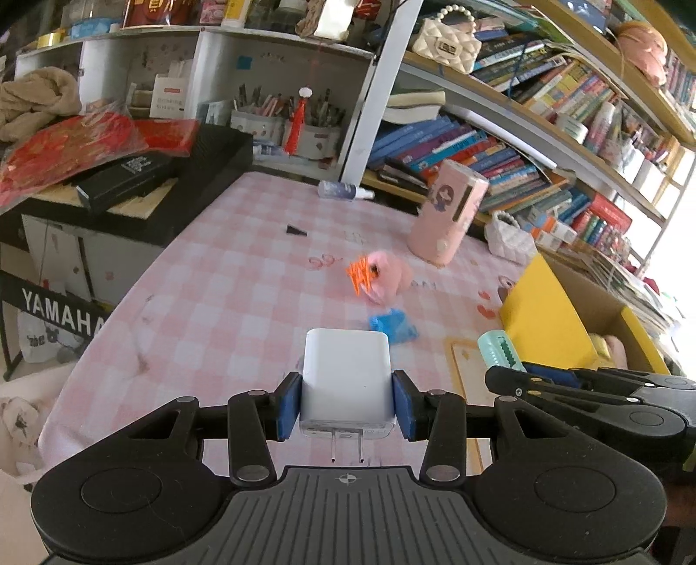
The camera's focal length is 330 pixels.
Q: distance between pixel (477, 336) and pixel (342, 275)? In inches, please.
Around 7.9 inches, point to point.
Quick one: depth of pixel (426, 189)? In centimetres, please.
Pixel (426, 189) sits about 70.7 centimetres away.
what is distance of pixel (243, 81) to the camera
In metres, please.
Close to 0.742 metres.
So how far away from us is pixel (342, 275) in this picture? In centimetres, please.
Roughly 42.9 centimetres from the viewpoint.
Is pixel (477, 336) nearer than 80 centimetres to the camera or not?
yep
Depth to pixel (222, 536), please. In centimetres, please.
4.1 centimetres, roughly.
